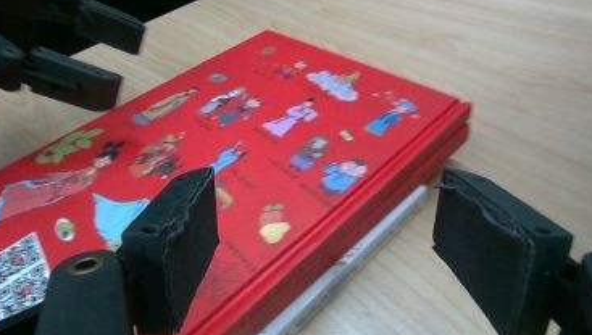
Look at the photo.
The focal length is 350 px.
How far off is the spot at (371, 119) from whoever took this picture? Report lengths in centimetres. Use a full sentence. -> Measured from the camera, the spot at (371, 119) is 18.3 cm away.
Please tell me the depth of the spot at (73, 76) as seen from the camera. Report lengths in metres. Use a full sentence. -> Along the camera's viewing axis, the spot at (73, 76) is 0.176 m out.
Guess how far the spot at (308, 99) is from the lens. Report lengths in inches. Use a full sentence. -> Looking through the camera, the spot at (308, 99) is about 8.0 in away.
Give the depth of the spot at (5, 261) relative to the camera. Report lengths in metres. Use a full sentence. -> The distance between the lens and the spot at (5, 261) is 0.154 m.
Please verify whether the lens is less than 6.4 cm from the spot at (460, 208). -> no
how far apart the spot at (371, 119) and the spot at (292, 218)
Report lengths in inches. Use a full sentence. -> The spot at (371, 119) and the spot at (292, 218) sit about 2.8 in from each other.
